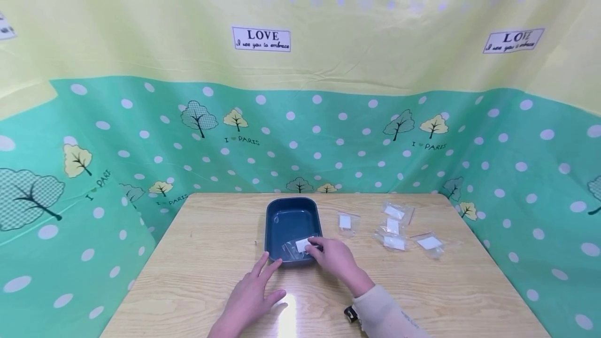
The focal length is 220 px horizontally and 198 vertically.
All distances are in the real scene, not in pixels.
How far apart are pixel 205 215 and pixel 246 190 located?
0.173 meters

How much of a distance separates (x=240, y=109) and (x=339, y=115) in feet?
0.951

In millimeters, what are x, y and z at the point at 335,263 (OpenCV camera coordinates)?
(72, 235, 493)

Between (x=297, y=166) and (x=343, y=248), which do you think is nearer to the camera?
(x=343, y=248)

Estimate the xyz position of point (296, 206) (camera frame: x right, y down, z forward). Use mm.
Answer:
(-26, 141, 737)

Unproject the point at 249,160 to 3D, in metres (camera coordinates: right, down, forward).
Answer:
(-0.188, -0.033, 0.759)

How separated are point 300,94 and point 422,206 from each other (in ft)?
2.009

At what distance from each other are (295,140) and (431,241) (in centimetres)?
53.6

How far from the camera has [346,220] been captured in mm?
736

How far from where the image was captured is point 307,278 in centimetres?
58.6

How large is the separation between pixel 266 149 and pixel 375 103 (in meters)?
0.362

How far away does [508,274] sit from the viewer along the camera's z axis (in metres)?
0.582

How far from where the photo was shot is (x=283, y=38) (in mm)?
518

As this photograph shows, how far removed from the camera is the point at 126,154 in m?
0.646

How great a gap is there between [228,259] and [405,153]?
68.0cm

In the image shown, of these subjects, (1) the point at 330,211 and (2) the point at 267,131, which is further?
(1) the point at 330,211

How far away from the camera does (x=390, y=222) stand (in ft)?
2.402

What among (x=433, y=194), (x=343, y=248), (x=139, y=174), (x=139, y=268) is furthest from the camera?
(x=433, y=194)

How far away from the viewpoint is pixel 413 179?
807 mm

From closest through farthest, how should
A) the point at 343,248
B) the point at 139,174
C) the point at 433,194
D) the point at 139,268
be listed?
the point at 343,248 < the point at 139,268 < the point at 139,174 < the point at 433,194

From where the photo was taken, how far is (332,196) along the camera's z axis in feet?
2.751

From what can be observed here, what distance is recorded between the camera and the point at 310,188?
0.837 meters

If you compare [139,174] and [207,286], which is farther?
[139,174]
